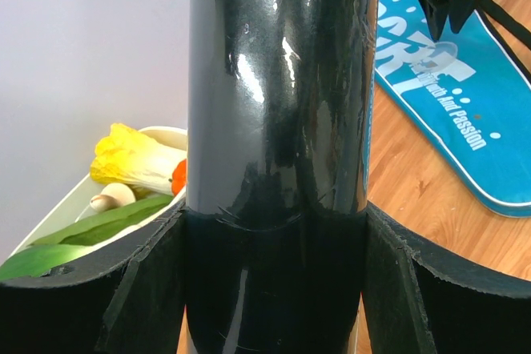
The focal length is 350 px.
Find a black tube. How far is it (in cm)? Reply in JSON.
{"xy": [283, 21], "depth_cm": 9.4}
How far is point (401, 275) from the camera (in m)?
0.10
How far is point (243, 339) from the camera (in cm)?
11.1
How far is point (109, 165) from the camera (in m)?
0.59
